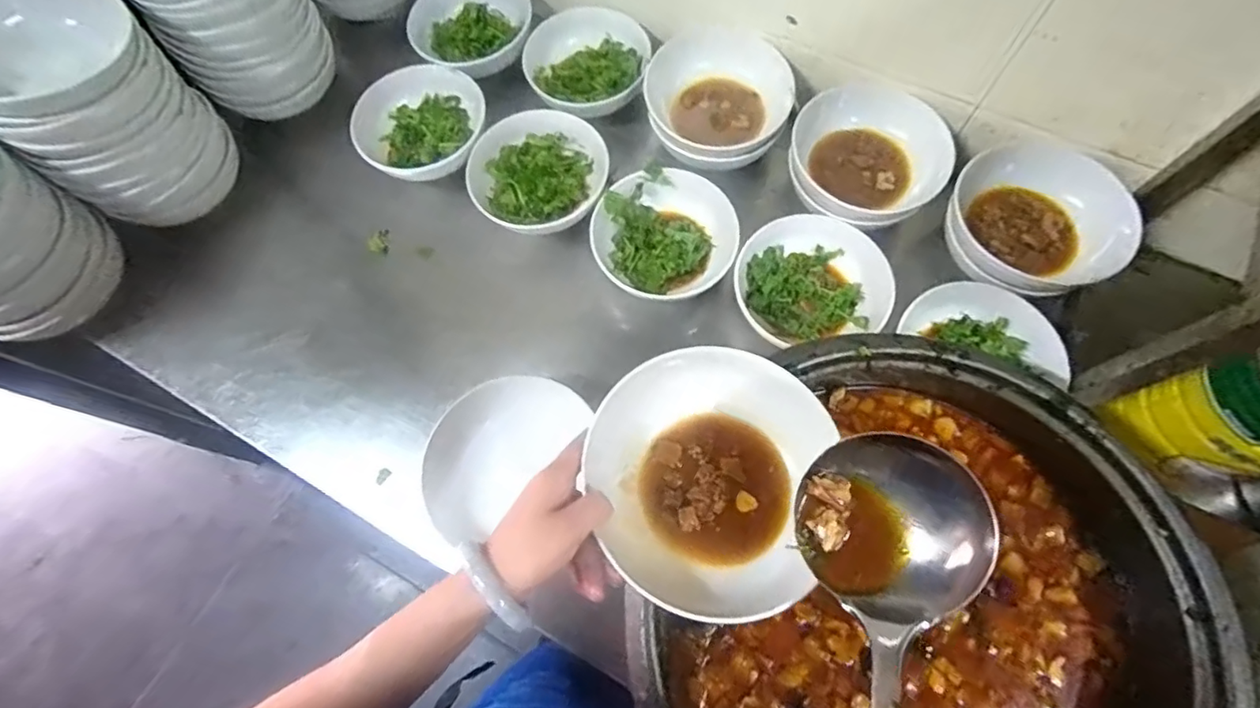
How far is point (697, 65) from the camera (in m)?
0.719
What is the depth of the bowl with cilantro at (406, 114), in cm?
79.7
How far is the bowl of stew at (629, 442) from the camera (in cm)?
42.8
